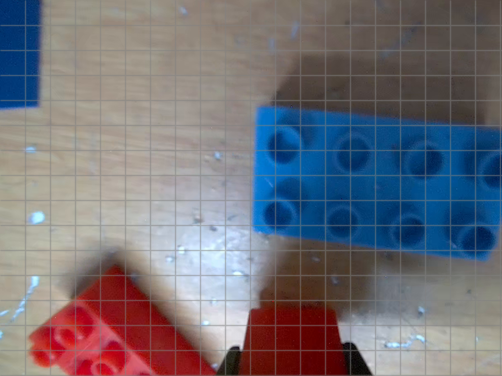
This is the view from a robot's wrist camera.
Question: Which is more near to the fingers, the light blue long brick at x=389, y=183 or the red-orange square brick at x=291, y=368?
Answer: the red-orange square brick

